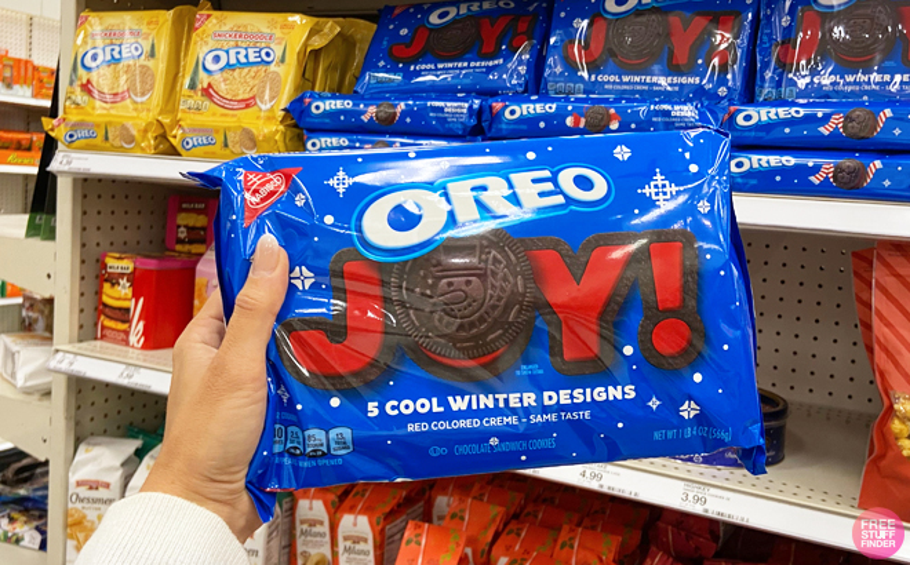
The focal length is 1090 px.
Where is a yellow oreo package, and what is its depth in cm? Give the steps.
Pixel: (244, 81)
Endpoints: (193, 156), (291, 14)
Size in pixels = √((291 − 193)² + (156 − 14)²) = 173 px
True size ≈ 20.9 cm
Depth = focal length × true size ÷ size in pixels = 1090 × 20.9 ÷ 173 = 131.7 cm
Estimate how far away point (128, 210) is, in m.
1.576
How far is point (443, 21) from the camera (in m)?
1.330
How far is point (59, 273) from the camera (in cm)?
147.7
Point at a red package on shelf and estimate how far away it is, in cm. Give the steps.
Pixel: (145, 299)
Endpoints: (97, 331), (197, 259)
Size in pixels = √((197 − 97)² + (331 − 259)²) = 123 px
True size ≈ 16.6 cm
Depth = focal length × true size ÷ size in pixels = 1090 × 16.6 ÷ 123 = 147.1 cm
